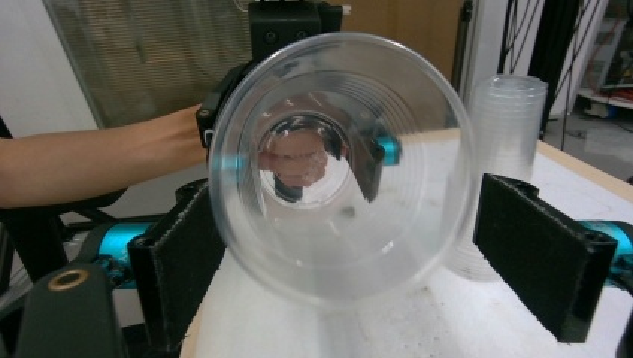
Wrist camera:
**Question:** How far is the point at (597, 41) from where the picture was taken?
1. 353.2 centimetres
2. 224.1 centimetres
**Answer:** 2.

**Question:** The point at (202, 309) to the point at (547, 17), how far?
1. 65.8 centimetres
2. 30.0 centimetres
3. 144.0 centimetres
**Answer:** 3.

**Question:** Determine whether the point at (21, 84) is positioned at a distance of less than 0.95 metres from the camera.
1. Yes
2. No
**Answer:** 2.

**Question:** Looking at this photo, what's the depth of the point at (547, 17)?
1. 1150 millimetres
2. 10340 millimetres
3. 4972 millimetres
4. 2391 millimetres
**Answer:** 1.

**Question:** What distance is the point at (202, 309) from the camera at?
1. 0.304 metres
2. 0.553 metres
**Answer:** 1.

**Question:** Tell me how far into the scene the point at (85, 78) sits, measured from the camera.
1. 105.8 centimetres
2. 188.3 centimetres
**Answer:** 2.

